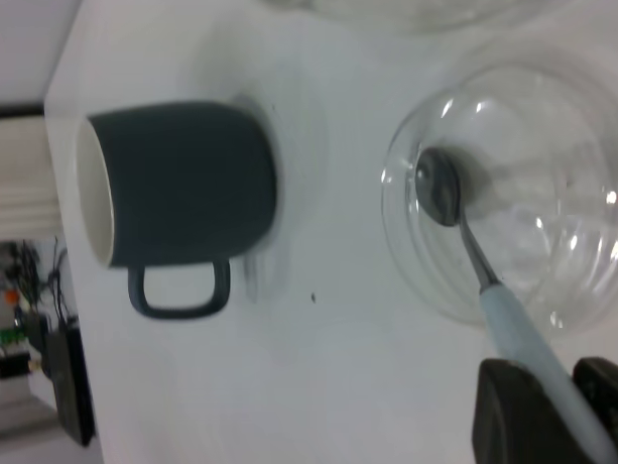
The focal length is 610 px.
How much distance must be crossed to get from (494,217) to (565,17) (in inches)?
2.47

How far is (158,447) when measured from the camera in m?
0.608

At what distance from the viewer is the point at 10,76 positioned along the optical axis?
30.31 inches

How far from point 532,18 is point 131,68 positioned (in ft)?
1.304

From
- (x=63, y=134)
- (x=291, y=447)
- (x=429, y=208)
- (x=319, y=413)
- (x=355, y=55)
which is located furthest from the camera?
(x=63, y=134)

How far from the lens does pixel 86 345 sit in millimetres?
862

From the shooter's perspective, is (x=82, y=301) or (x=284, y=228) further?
(x=82, y=301)

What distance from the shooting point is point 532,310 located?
0.194 metres

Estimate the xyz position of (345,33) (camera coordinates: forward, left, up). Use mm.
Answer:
(255, -15, 82)

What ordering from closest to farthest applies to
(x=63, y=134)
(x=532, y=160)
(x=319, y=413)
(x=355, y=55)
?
1. (x=532, y=160)
2. (x=355, y=55)
3. (x=319, y=413)
4. (x=63, y=134)

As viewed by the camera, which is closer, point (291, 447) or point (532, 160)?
point (532, 160)

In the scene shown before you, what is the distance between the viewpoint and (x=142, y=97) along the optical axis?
0.492 meters

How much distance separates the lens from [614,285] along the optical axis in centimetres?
16.9

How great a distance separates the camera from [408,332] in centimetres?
24.7

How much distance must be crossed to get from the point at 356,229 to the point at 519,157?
9.2 cm

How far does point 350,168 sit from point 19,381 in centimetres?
292.6

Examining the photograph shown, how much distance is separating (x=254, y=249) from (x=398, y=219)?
13.7 cm

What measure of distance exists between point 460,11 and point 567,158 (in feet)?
0.202

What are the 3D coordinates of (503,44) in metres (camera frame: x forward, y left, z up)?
(0.188, -0.059, 0.057)

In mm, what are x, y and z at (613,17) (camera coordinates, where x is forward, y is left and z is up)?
(159, -78, 55)

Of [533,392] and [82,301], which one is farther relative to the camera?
[82,301]

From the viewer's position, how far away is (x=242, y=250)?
33.8cm

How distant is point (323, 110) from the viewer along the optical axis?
0.908ft
